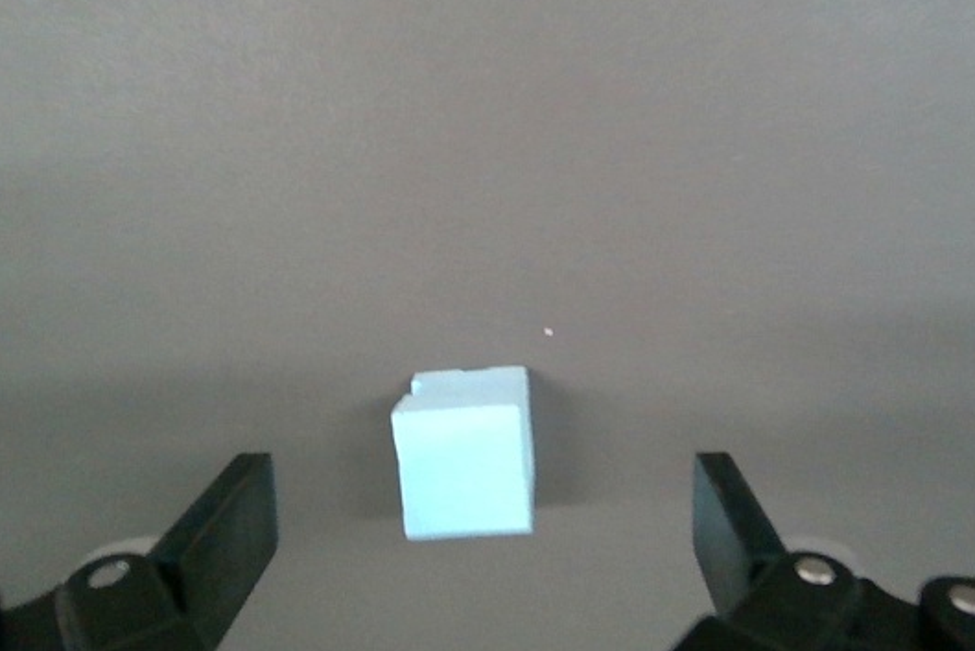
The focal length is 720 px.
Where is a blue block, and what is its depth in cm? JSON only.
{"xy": [461, 454], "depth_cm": 31.2}
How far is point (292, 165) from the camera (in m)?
0.372
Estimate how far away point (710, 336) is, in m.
0.378
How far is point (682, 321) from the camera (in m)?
0.377
